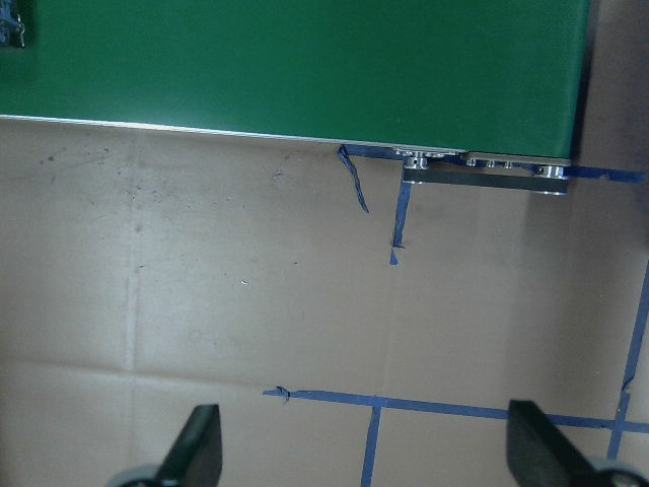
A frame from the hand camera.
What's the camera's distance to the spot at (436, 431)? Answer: The depth is 467 millimetres.
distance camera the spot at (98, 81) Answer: The camera is 360 millimetres from the spot at (98, 81).
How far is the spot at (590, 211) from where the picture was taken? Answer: I'd say 432 millimetres.
